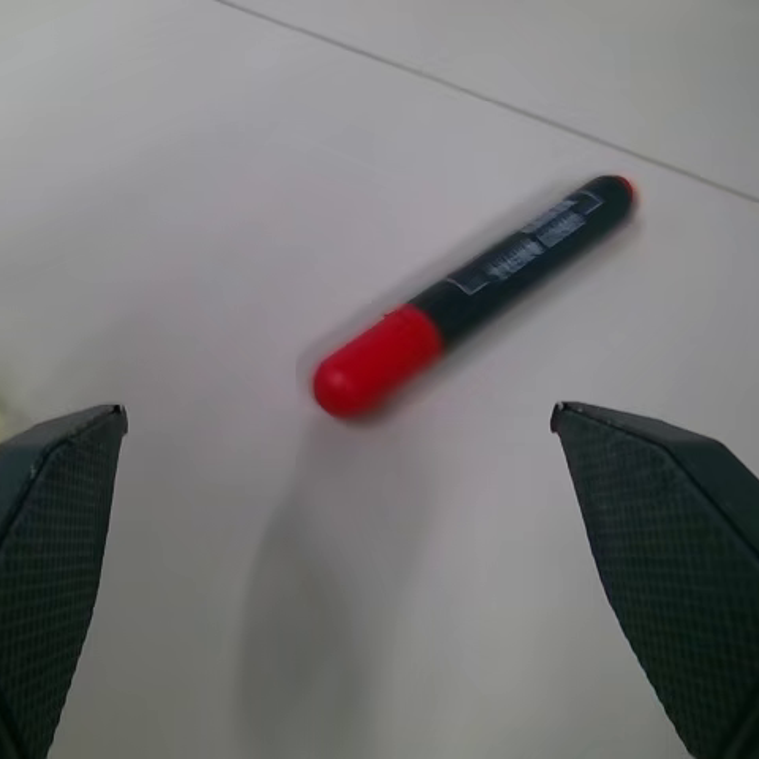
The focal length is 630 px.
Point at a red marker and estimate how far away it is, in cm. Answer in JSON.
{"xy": [356, 378], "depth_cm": 15.2}
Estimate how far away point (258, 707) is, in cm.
11.5
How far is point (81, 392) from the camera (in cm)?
15.5
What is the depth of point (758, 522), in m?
0.06
